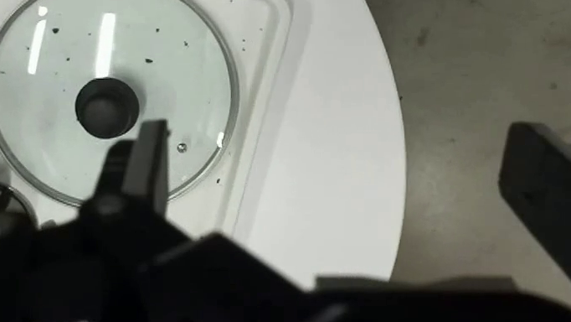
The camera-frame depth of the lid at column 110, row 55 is 59.0 cm.
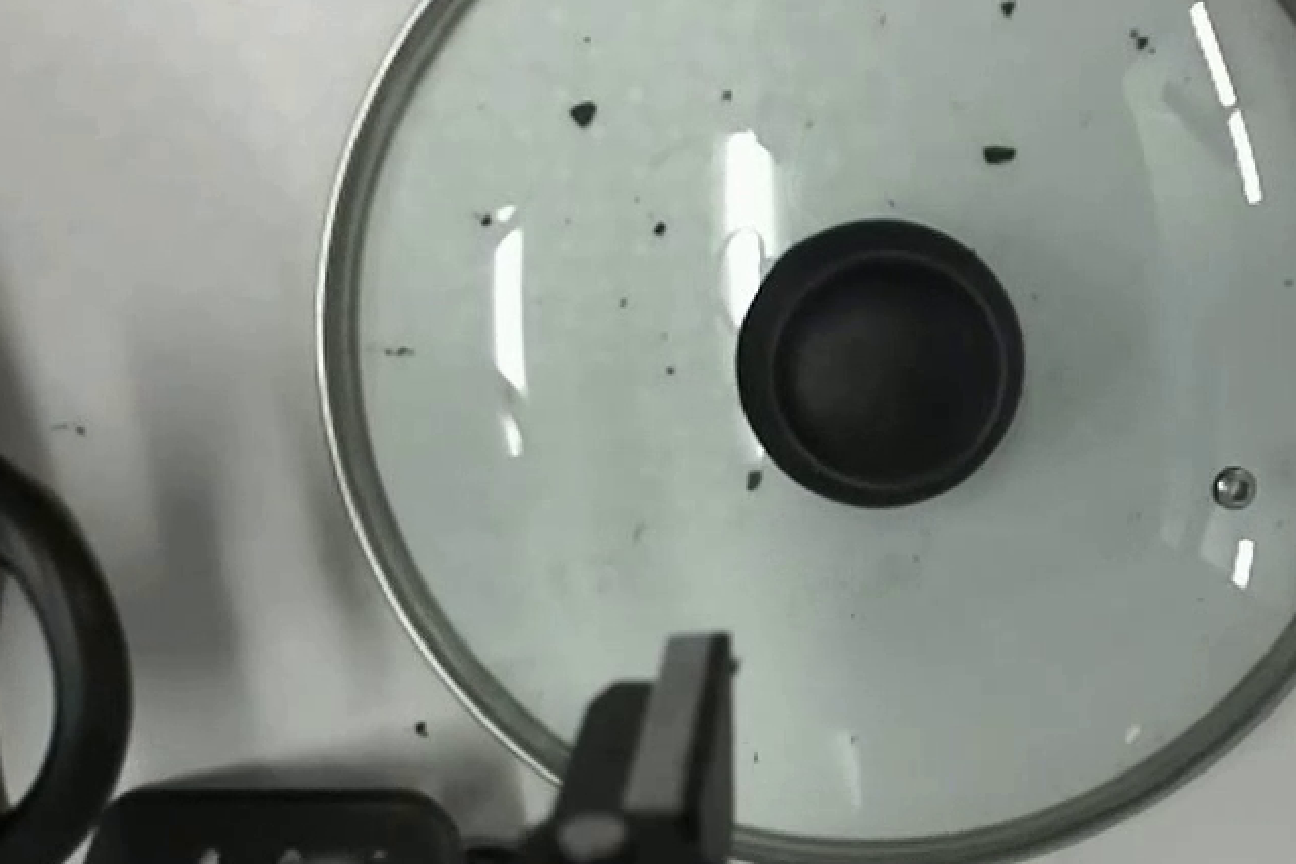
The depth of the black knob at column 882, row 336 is 28.6 cm.
